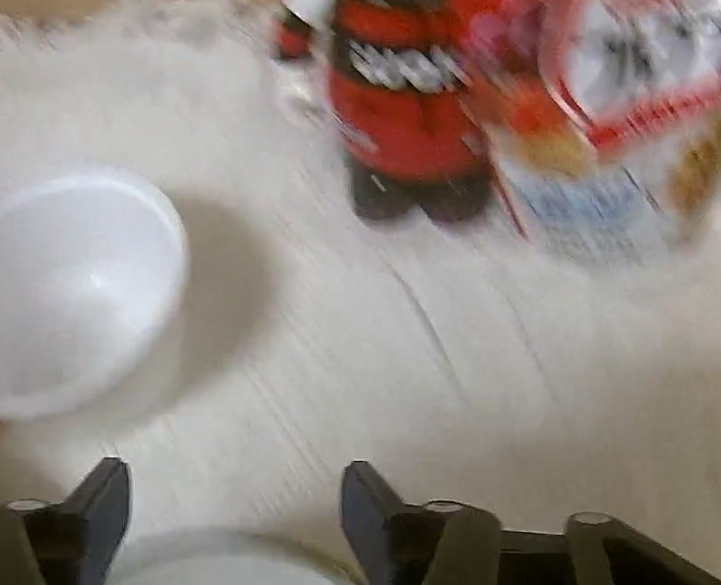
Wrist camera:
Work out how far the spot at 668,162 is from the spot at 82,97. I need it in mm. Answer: 365 mm
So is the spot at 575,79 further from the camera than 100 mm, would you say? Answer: yes
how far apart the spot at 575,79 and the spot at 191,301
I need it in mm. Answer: 246 mm
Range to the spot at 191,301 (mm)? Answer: 391 mm
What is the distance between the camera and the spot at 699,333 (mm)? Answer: 360 mm
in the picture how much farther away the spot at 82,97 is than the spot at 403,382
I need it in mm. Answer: 60 mm
